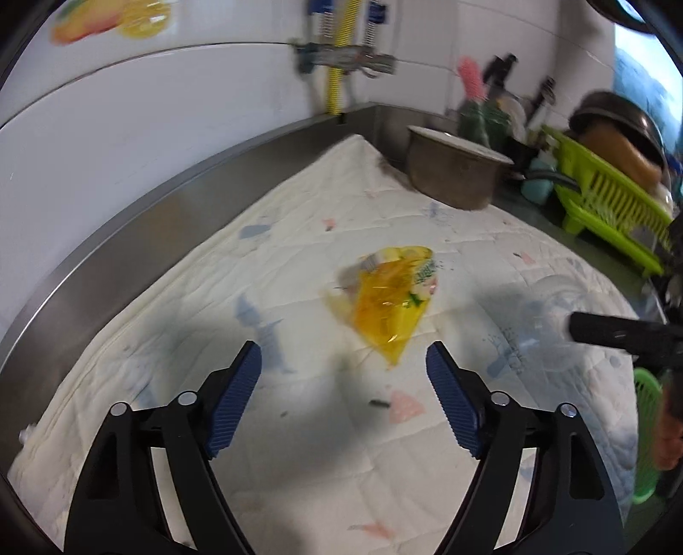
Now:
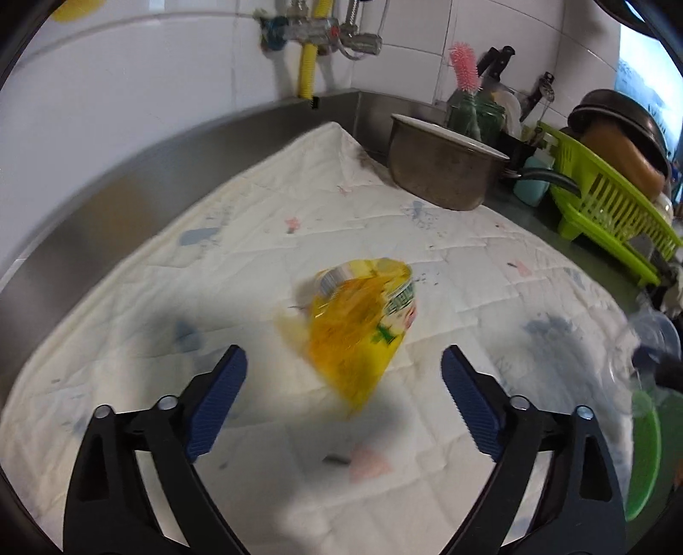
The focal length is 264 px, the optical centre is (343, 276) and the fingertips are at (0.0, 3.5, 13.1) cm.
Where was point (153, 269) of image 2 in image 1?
[219, 257]
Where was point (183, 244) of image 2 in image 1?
[242, 237]
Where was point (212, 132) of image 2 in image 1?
[260, 146]
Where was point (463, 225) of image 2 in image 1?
[474, 222]
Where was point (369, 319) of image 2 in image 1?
[402, 287]
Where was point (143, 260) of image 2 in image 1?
[211, 249]
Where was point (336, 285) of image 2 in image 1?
[373, 267]
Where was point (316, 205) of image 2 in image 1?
[348, 207]
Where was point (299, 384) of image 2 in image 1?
[346, 346]
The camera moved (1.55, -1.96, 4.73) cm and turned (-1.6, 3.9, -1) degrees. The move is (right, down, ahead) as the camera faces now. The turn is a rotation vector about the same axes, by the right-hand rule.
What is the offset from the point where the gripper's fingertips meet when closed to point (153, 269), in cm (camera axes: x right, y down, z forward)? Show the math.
In image 1: (219, 257)
Lens distortion: too large to triangulate
Depth by eye ≈ 15.3 cm
Right of the camera ≈ -13.6 cm
Down from the camera ≈ -0.5 cm
Offset = (right, down, depth) − fingertips = (-13.6, -0.5, 15.3) − (0.0, 3.5, 13.1) = (-13.6, -4.0, 2.2) cm
Would the fingertips close on that exact spot? no
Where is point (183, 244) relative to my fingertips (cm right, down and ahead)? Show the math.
In image 1: (242, 237)
Lens distortion: too large to triangulate
Depth by eye ≈ 17.5 cm
Right of the camera ≈ -12.3 cm
Down from the camera ≈ -2.4 cm
Offset = (right, down, depth) − fingertips = (-12.3, -2.4, 17.5) − (0.0, 3.5, 13.1) = (-12.3, -5.9, 4.4) cm
Would the fingertips close on that exact spot? no
